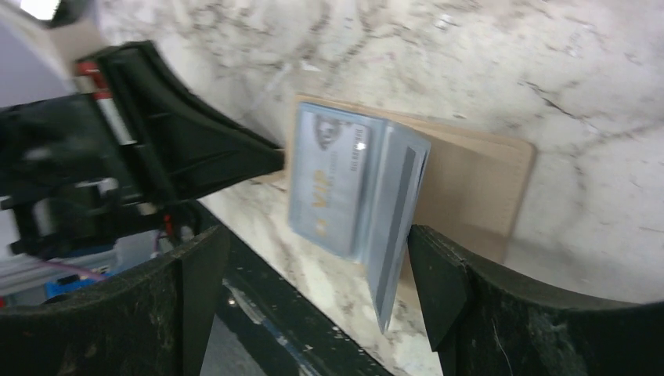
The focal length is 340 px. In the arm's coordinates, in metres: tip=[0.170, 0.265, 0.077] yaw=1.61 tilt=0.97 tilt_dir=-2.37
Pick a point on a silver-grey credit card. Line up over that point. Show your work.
Silver-grey credit card: at (330, 137)
Spot straight below the gripper: (383, 210)
Offset right in the picture ≈ -0.046 m
Offset up in the picture ≈ 0.037 m
Picture right, in the arm's axes = (cos(yaw), sin(yaw)) = (cos(1.61), sin(1.61)) = (-0.039, 0.999)
Picture up, in the arm's axes = (-sin(yaw), cos(yaw)) = (-0.999, -0.039)
Move = offset right × picture right + offset up × picture up = -0.046 × (-0.039, 0.999) + 0.037 × (-0.999, -0.039) = (-0.035, -0.047) m
Goal = tip + move = (0.170, 0.265) + (-0.035, -0.047) = (0.135, 0.218) m
Distance to move = √((-0.035)² + (-0.047)²) = 0.059 m
Lined up before moving (within 0.02 m)? 0.059 ≥ 0.02, so no
